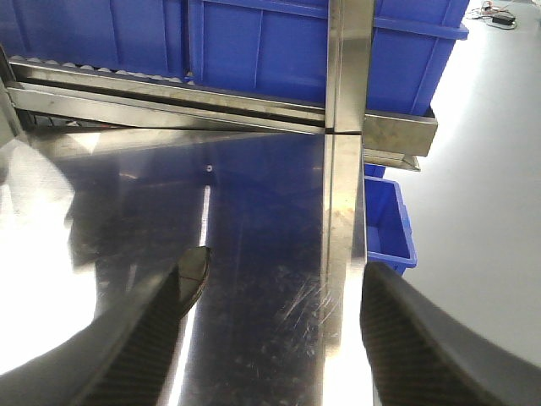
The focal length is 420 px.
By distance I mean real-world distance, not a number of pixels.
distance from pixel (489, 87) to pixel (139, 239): 105.9 in
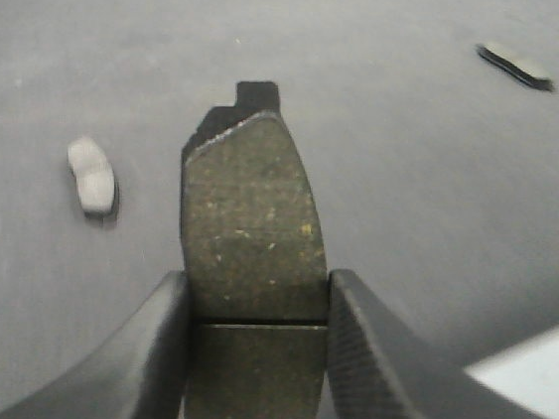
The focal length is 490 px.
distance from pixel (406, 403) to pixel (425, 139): 19.4 in
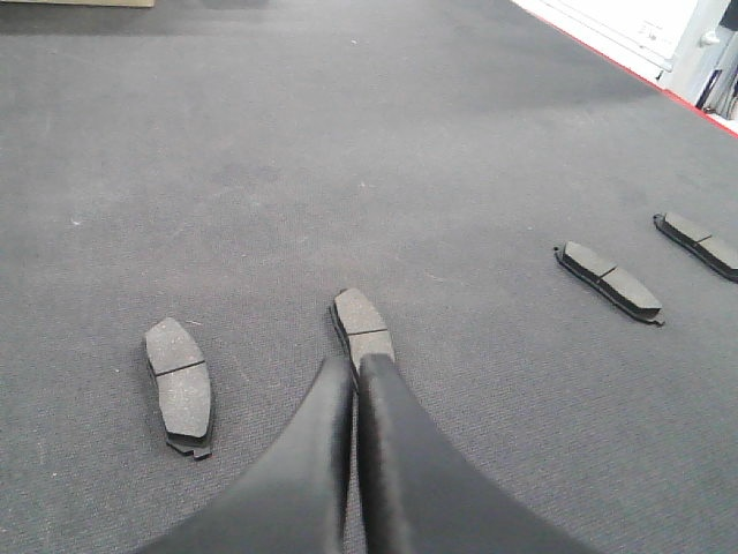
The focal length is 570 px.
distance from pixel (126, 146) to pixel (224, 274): 8.8 in
